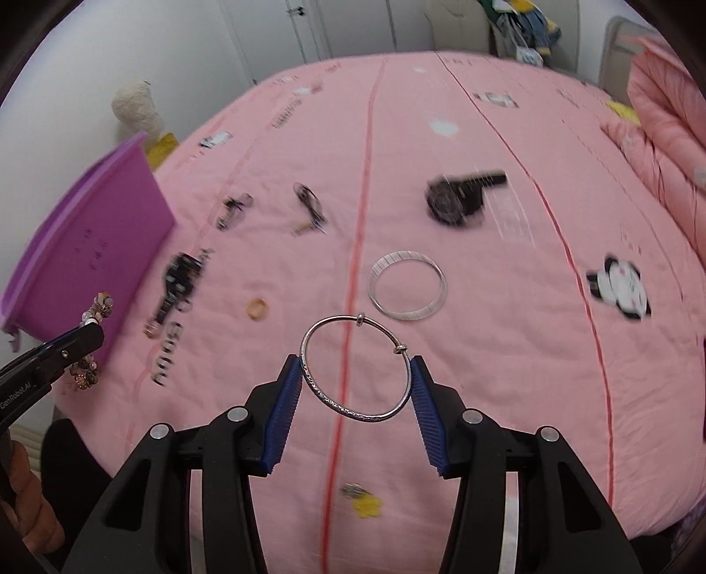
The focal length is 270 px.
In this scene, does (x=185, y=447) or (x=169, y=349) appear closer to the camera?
(x=185, y=447)

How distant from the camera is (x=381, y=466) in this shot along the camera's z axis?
174 millimetres

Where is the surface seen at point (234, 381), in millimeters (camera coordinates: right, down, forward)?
(-113, 75, 229)

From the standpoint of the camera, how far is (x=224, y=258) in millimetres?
318

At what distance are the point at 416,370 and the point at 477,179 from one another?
297mm

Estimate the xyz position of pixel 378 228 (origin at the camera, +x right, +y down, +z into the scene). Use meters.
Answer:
(0.026, -0.082, 0.297)

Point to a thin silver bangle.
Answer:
(355,368)

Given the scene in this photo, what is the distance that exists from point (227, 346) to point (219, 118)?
88.3 centimetres

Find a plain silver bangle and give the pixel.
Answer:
[407,285]

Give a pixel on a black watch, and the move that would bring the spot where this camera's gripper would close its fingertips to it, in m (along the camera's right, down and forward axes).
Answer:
[459, 196], offset (0.108, -0.145, 0.124)

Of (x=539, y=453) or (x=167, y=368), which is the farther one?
(x=167, y=368)

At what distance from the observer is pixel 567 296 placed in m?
0.21

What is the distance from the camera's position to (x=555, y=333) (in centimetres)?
19.8

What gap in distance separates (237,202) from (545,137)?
59.9 cm

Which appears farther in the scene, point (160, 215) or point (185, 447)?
point (160, 215)

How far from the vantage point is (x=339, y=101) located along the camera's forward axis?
1.829 ft

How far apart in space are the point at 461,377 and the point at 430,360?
30 millimetres

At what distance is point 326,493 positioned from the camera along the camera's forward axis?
0.17 m

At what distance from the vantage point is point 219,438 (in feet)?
0.20

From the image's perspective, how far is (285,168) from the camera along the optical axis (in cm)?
40.5
